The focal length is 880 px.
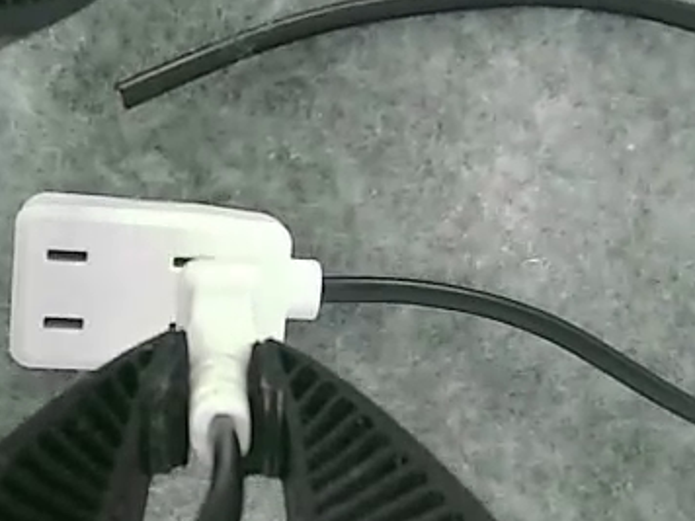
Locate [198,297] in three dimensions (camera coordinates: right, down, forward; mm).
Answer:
(-24, 6, 143)

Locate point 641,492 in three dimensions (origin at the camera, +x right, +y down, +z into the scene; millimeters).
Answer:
(61, 48, 192)

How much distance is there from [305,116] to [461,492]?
92mm

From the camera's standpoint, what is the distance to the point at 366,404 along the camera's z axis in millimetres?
116

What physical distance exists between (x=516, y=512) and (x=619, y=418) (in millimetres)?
29

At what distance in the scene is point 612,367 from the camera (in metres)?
0.19

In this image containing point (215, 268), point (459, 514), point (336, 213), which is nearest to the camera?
point (459, 514)

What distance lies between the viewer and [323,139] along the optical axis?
6.80 inches

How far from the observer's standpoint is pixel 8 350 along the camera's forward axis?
167 millimetres

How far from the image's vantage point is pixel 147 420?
0.11 meters

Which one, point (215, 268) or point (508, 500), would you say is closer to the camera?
point (215, 268)

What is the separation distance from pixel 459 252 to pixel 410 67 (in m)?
0.04

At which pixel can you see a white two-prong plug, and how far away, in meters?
[225,297], 0.143 meters

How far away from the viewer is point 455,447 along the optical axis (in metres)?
0.18

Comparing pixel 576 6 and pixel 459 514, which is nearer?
pixel 459 514

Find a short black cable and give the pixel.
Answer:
[418, 6]

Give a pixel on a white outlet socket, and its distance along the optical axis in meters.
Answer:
(88, 281), 0.158 meters

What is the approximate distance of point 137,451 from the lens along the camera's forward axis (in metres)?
0.11

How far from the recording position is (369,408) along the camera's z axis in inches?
4.52
